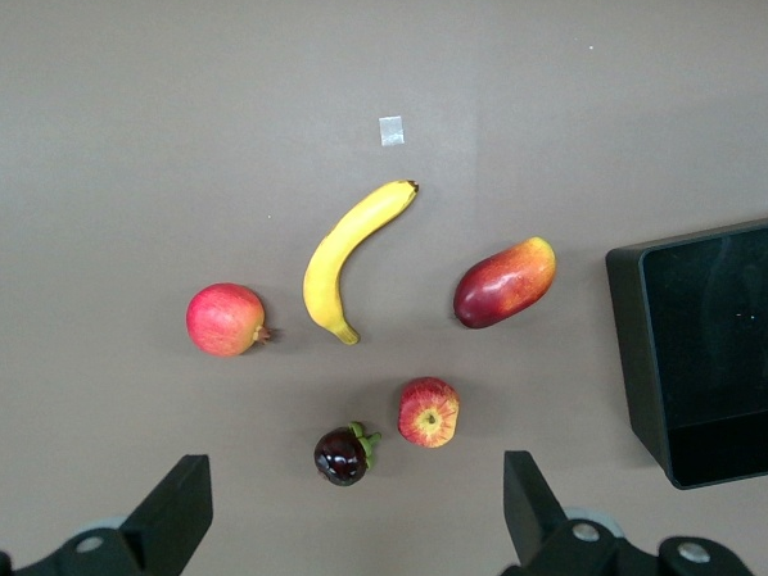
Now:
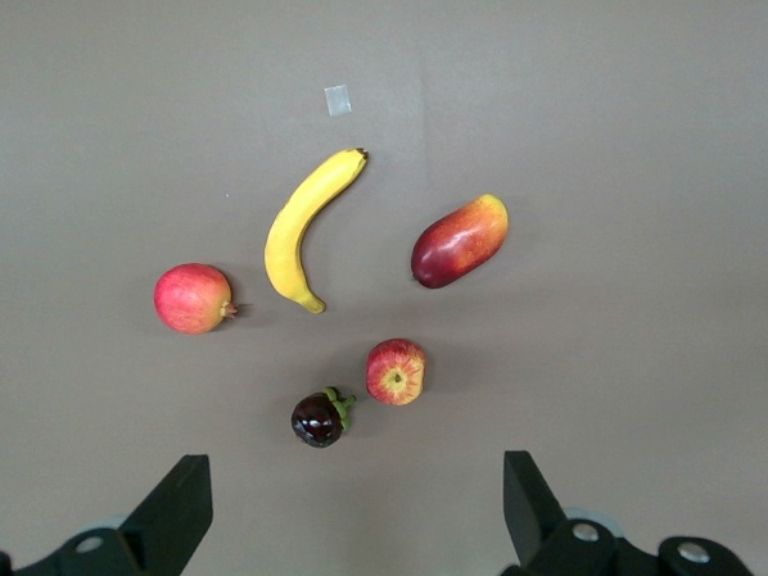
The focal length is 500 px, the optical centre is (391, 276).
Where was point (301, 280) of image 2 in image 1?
[338, 309]
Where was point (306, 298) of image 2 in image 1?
[341, 328]
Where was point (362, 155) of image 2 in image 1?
[413, 188]
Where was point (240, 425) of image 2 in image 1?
[260, 454]
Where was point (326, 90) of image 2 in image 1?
[381, 120]
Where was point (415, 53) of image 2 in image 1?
[473, 90]
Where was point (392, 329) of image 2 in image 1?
[426, 366]
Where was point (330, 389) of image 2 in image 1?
[356, 424]
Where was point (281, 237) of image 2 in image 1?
[323, 265]
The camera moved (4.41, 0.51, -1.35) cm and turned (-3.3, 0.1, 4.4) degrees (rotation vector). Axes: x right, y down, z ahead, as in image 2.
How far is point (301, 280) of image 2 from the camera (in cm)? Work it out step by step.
Match in image 1: (338, 309)
Lens distortion: small
Without the rotation = (338, 309) rotated by (3.3, -0.1, -4.4) degrees = (339, 284)
Disparity in x = 339 - 301 = 38 px
Pixels from centre = 339 - 391 = -52 px
Depth = (focal length * move right - pixels from centre * move ahead) / disparity = (500 * 4.41 - (-52) * (-1.35)) / 38 = (2205 - 70.2) / 38 = 2134.8 / 38 = 56.2 cm
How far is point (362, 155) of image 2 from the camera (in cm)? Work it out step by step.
Match in image 1: (413, 188)
Lens distortion: small
Without the rotation = (413, 188) rotated by (3.3, -0.1, -4.4) degrees = (404, 157)
Disparity in x = 404 - 362 = 42 px
Pixels from centre = 404 - 391 = 13 px
Depth = (focal length * move right - pixels from centre * move ahead) / disparity = (500 * 4.41 - 13 * (-1.35)) / 42 = (2205 - (-17.55)) / 42 = 2222.55 / 42 = 52.9 cm
